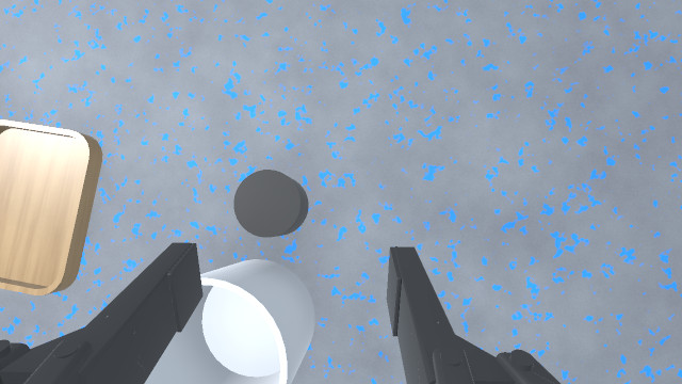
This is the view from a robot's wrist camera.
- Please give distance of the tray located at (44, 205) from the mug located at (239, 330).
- Close to 15.9 cm.
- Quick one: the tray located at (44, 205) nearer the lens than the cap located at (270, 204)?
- no
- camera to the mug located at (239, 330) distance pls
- Approximately 23.2 cm.
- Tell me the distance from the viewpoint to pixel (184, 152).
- It's 24.9 cm away.
